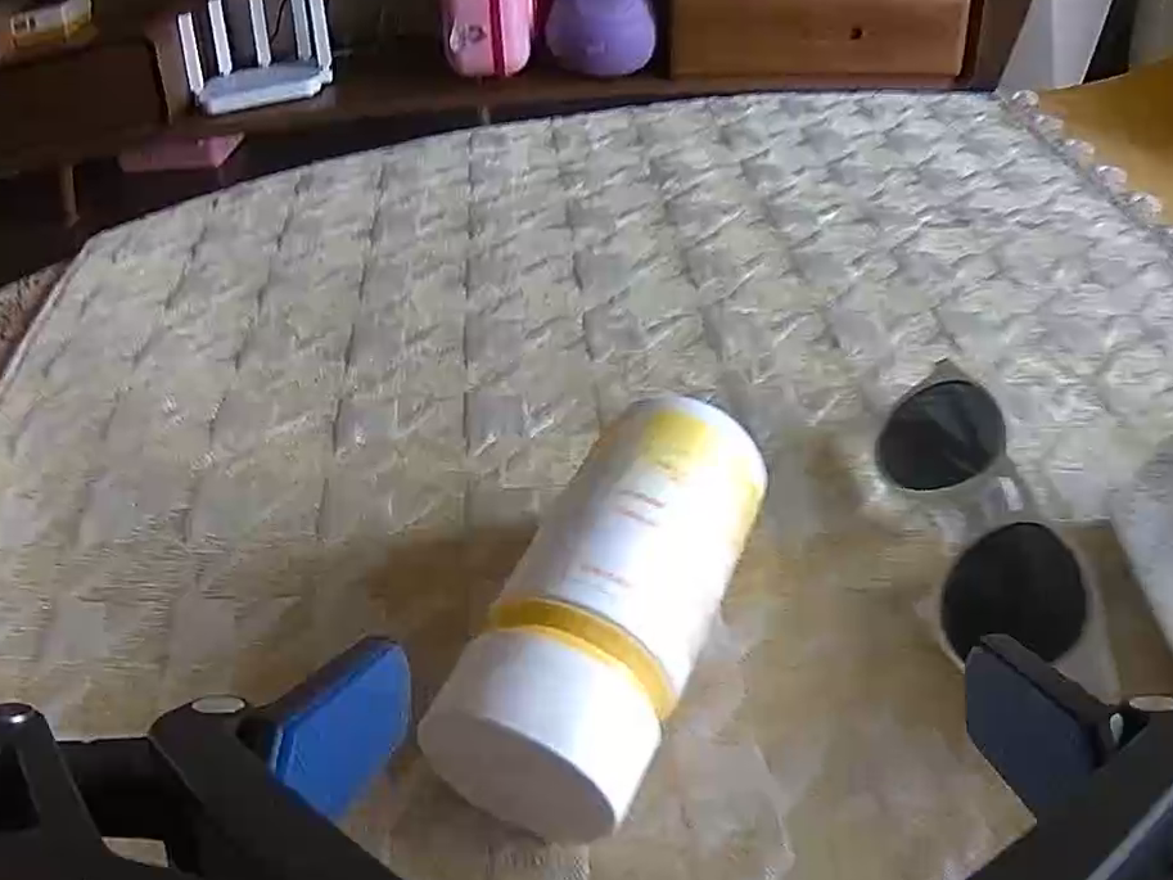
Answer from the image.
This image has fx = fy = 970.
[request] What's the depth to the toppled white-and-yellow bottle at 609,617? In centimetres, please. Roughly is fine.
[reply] around 19 cm
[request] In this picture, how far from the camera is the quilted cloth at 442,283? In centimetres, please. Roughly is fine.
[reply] around 37 cm
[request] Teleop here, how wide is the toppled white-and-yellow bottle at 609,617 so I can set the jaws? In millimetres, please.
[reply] around 44 mm
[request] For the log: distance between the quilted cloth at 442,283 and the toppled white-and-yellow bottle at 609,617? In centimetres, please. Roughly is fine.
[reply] around 22 cm
